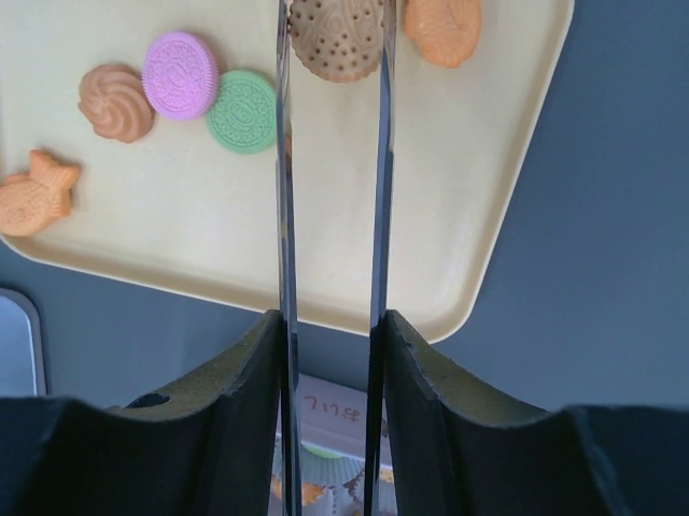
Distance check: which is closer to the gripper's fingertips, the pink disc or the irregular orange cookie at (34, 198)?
the pink disc
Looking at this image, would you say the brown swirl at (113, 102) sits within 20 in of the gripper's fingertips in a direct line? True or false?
true
